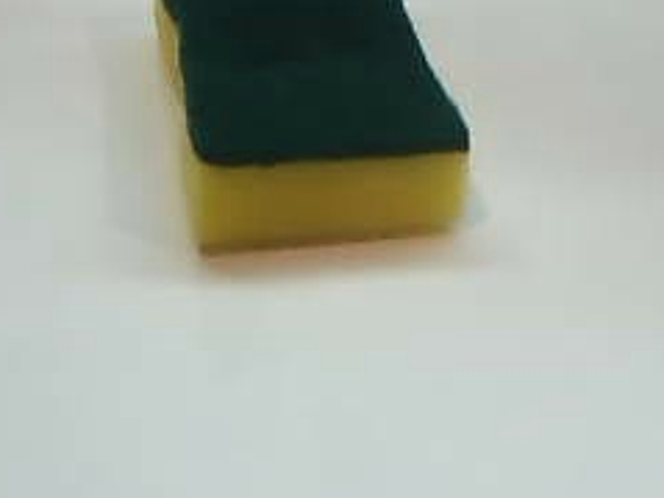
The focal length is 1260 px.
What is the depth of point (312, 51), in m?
0.340
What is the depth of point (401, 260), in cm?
32.2
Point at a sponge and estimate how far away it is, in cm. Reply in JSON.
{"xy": [326, 132], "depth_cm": 31.2}
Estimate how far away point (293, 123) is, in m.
0.312
